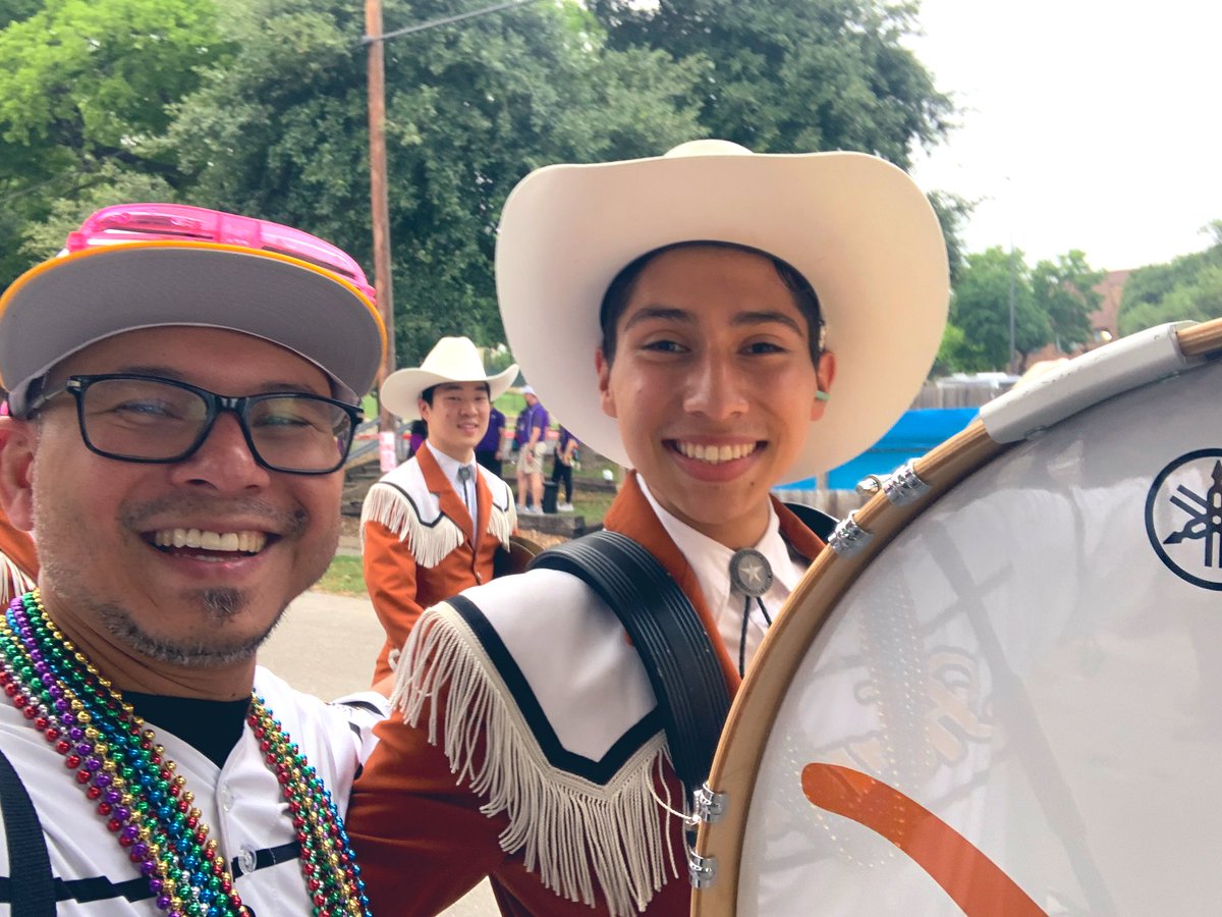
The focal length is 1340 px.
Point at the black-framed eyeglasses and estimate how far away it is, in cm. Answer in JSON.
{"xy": [195, 415], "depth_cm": 63.0}
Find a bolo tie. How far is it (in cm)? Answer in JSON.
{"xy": [751, 588], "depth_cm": 78.2}
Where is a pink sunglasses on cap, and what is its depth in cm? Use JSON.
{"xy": [213, 231], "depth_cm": 64.4}
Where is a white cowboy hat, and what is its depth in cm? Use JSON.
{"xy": [753, 210], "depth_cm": 78.9}
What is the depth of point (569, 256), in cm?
84.5
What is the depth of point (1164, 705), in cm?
49.0
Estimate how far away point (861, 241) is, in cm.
83.0
